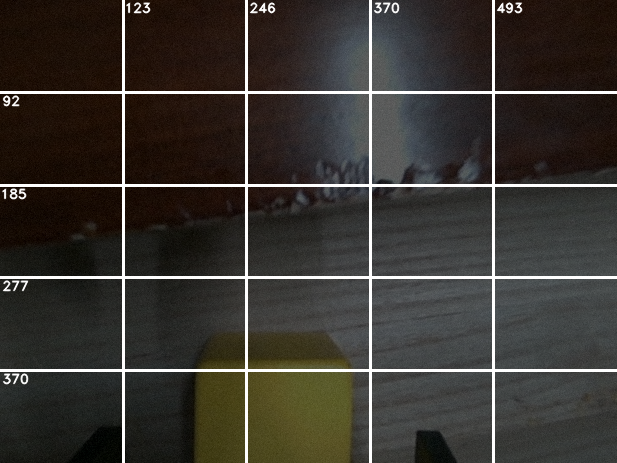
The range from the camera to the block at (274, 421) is 157 millimeters.
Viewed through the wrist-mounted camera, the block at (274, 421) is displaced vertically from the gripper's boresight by 10 millimeters up.
